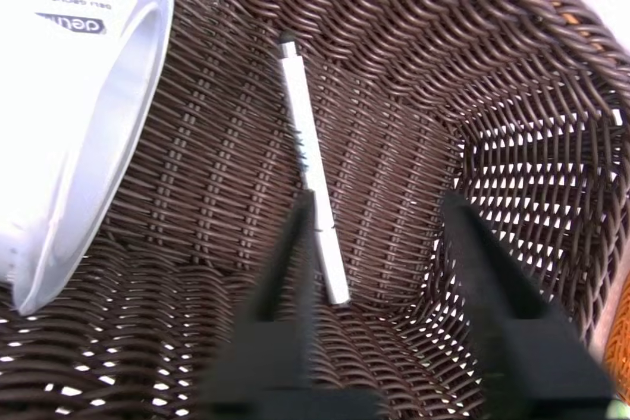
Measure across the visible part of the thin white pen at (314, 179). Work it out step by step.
Real size ≈ 14.2 cm
Opposite edges: (287, 42), (339, 304)
Size in pixels = √((339 − 287)² + (304 − 42)²) = 267 px
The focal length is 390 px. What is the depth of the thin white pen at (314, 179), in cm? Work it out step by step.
Depth = focal length × real size ÷ size in pixels = 390 × 14.2 ÷ 267 = 20.7 cm
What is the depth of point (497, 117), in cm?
23.4
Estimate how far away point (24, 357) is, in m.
0.101
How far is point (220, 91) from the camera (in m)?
0.192
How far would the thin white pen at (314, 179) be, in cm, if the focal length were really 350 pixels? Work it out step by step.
Depth = focal length × real size ÷ size in pixels = 350 × 14.2 ÷ 267 = 18.6 cm
